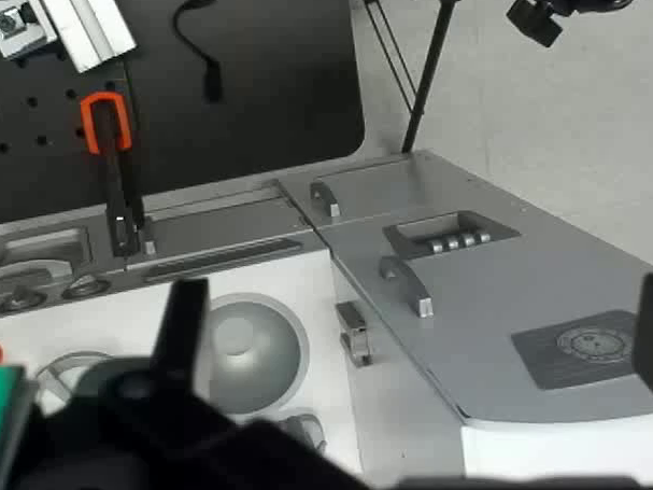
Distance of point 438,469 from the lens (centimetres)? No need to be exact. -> About 62 centimetres.
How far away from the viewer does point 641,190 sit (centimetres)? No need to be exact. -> About 142 centimetres from the camera.
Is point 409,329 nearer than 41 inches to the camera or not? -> Yes.
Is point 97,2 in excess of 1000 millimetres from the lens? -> No.
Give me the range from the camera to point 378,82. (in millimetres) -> About 1281 millimetres.
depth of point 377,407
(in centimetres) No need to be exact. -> It's roughly 81 centimetres from the lens.
